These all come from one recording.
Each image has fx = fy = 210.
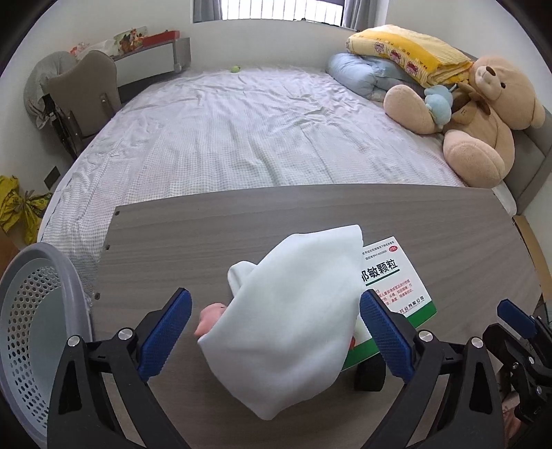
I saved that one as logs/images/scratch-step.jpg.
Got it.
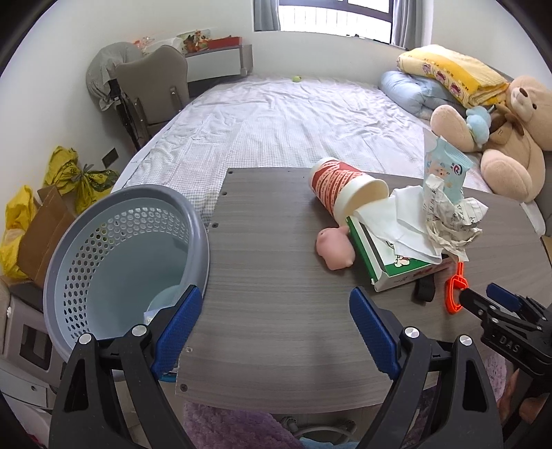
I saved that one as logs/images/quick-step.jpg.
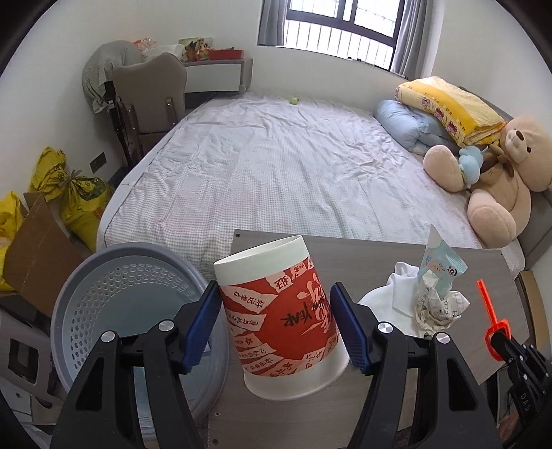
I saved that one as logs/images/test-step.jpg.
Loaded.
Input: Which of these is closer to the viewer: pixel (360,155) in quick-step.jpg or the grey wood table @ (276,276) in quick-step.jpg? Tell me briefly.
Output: Going with the grey wood table @ (276,276) in quick-step.jpg.
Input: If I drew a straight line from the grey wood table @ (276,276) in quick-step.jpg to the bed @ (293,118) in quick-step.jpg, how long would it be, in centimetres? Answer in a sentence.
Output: My estimate is 65.2 centimeters.
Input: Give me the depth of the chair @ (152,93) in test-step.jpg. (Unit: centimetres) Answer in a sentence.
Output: I'd estimate 79.4 centimeters.
